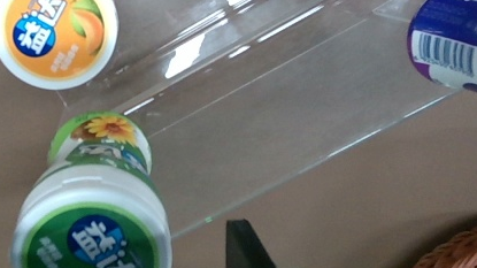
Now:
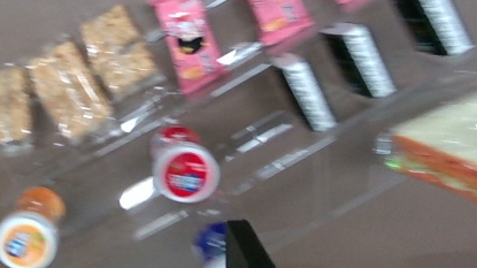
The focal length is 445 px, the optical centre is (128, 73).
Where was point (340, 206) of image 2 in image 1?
out of view
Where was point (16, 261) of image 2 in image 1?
[38, 67]
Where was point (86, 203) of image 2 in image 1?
[141, 35]
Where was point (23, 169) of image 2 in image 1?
out of view
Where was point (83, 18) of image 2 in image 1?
out of view
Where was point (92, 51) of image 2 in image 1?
out of view
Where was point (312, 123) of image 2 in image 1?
out of view
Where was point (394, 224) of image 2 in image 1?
out of view
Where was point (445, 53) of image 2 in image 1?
out of view
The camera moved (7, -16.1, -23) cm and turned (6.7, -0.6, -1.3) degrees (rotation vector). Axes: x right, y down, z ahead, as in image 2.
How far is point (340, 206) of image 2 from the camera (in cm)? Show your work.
Match in image 1: out of view, so can't triangulate
Estimated depth ≈ 58.9 cm
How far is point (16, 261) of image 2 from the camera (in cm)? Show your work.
Match in image 1: (38, 67)
Lens distortion: small
With the camera's turn undone = (38, 67) rotated by (-6.7, 0.6, 1.3) degrees = (42, 117)
Shift in y = 117 − 261 = -144 px
Pixels from centre = 117 − 73 = 44 px
Depth = (focal length × move down − pixels from centre × move ahead) / shift = (445 × (-16.1) − 44 × (-23)) / (-144) = (-7164.5 − (-1012)) / (-144) = -6152.5 / (-144) = 42.7 cm
